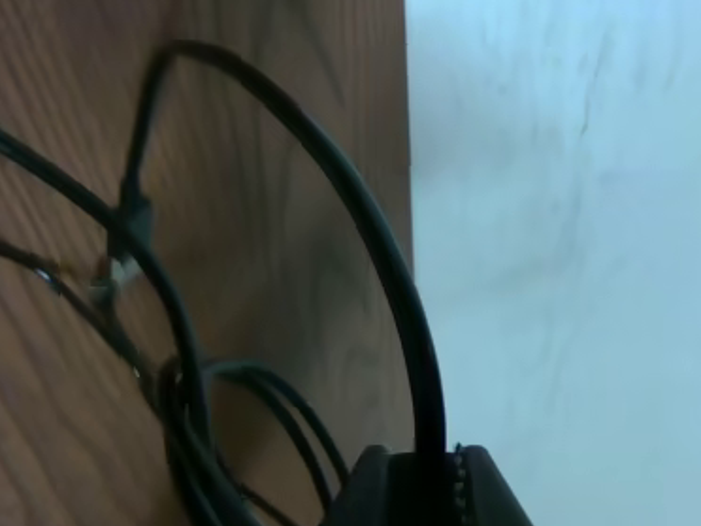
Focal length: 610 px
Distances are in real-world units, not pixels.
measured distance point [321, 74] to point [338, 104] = 1 inch
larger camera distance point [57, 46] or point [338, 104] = point [338, 104]
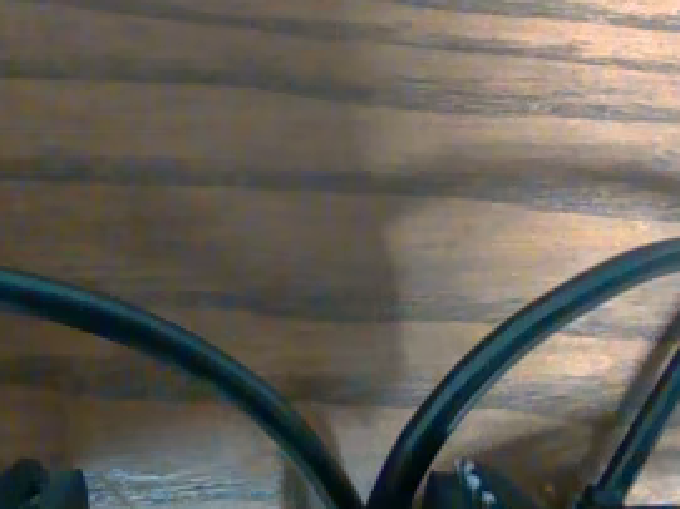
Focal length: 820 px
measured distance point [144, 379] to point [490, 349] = 2 inches
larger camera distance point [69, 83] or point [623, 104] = point [623, 104]
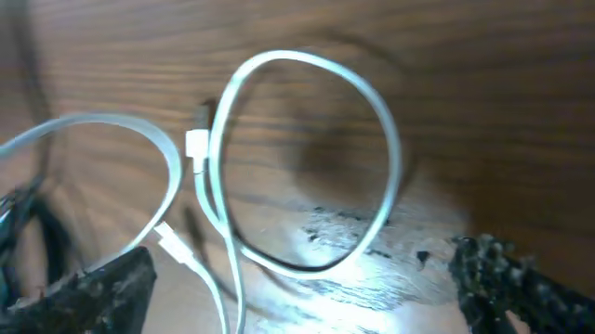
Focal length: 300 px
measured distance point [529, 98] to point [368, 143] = 2 inches
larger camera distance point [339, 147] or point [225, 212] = point [225, 212]
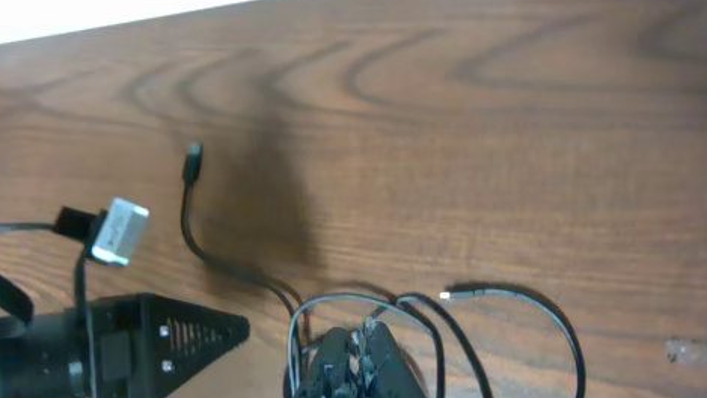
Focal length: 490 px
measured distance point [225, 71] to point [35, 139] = 12 inches
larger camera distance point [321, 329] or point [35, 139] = point [35, 139]
